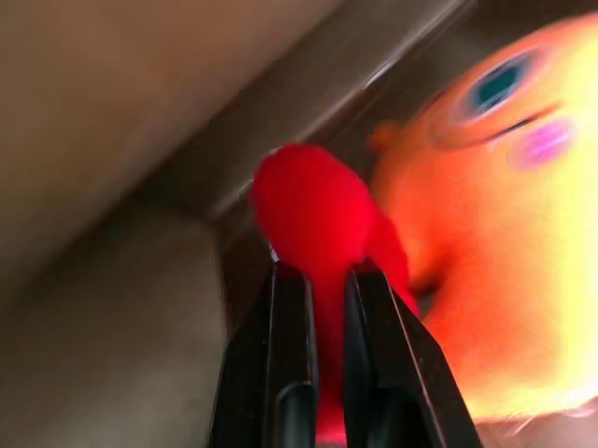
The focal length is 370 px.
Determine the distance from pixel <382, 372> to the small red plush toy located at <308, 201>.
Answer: 4.8 centimeters.
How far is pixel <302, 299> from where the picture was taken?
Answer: 7.5 centimeters.
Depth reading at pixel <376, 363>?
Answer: 6.2 centimeters.
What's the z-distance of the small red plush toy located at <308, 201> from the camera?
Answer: 9.6 centimeters.
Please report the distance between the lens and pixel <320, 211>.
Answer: 9.4 centimeters.
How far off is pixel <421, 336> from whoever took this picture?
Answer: 7.0 centimeters.
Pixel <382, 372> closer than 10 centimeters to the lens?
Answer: Yes.
